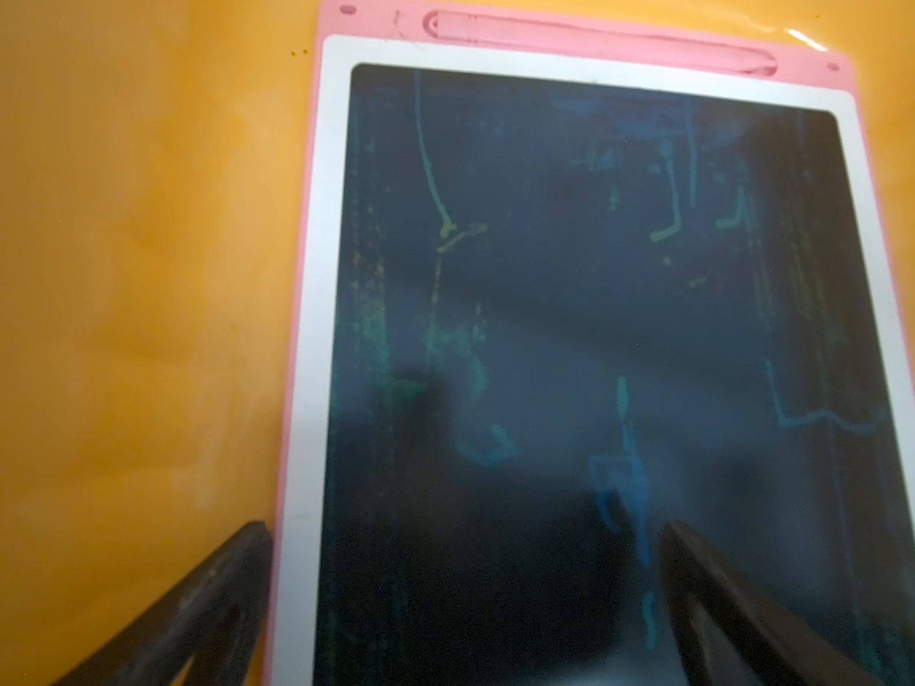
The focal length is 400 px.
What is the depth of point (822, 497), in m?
0.115
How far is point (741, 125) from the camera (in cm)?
13.2
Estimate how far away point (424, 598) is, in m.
0.097
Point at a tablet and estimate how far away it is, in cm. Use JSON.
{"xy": [599, 348], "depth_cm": 11.3}
